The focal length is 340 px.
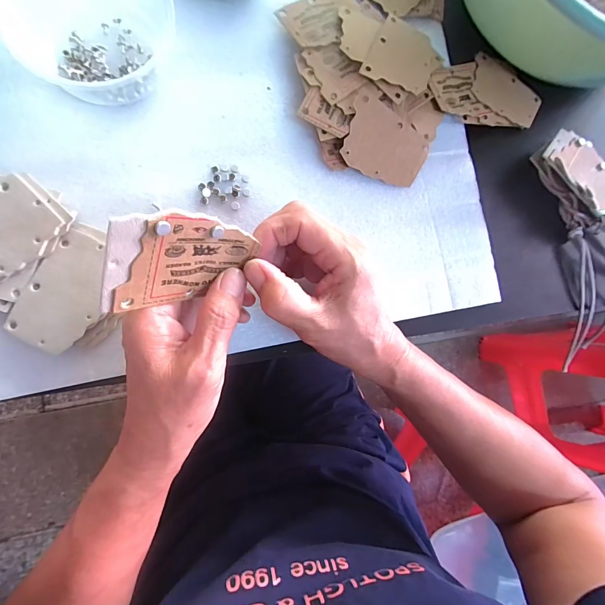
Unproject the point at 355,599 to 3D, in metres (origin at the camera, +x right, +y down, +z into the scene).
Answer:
(0.031, 0.176, 0.204)

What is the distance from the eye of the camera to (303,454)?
1.268 ft

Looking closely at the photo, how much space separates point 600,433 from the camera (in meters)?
1.14

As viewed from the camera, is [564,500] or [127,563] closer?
[127,563]

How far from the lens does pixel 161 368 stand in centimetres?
18.7

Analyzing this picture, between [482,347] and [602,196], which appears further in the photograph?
[482,347]

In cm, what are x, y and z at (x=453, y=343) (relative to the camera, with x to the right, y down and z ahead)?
(48.6, 13.1, 111.3)

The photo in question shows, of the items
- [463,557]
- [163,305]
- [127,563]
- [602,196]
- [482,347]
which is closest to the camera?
[163,305]

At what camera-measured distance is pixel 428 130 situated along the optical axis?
307mm

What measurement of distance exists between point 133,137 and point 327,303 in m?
0.21

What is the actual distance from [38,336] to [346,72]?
31.4cm

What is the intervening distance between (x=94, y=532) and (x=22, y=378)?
0.12m

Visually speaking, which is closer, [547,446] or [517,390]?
[547,446]

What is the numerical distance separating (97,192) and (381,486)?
39.7 cm

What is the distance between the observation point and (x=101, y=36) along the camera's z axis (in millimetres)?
276

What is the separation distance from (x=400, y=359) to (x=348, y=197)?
0.15 metres

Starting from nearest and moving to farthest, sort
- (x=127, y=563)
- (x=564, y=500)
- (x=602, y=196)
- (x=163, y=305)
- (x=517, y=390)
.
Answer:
(x=163, y=305), (x=127, y=563), (x=564, y=500), (x=602, y=196), (x=517, y=390)

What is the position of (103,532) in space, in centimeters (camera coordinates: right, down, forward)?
(-11.4, 13.2, 19.8)

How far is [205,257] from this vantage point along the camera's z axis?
19.1cm

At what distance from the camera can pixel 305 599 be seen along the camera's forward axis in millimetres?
212

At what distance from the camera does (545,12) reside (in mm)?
337

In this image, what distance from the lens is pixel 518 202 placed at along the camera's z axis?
35.2cm

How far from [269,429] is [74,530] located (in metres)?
0.25
